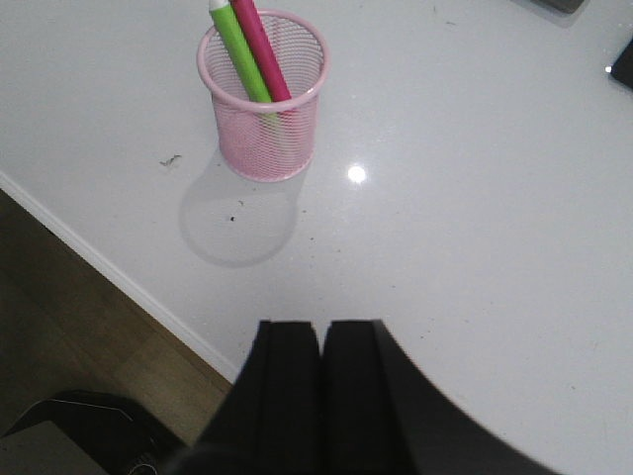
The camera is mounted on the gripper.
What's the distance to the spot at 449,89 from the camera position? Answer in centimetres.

Its depth is about 45.8 cm.

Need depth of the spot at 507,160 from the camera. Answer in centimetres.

Estimated at 42.7 cm.

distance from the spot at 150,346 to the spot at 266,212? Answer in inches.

Straight line: 31.0 in.

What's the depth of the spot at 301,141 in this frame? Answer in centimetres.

Close to 35.7 cm.

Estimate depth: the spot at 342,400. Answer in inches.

Maybe 3.6 in.

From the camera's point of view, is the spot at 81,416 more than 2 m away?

no

